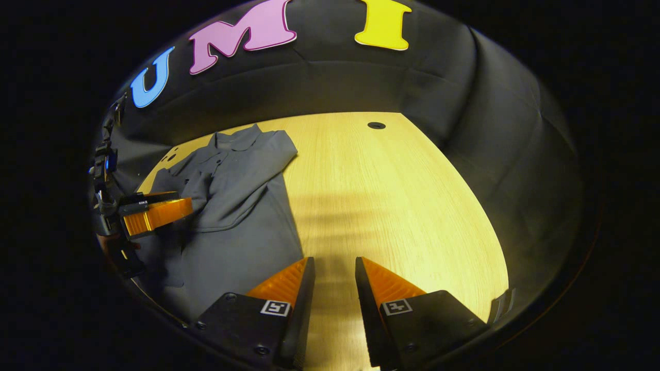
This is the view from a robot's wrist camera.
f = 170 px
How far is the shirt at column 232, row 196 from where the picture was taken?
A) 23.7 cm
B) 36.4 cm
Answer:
A
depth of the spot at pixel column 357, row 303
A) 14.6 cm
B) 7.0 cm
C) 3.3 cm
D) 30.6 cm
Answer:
A
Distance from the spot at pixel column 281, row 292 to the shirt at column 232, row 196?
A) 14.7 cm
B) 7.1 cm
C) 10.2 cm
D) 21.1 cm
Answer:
D
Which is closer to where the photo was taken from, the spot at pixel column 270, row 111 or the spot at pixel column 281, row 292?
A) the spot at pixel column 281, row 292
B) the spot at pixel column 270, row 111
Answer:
A
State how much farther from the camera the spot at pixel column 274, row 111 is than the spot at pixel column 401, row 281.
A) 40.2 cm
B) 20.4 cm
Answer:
A
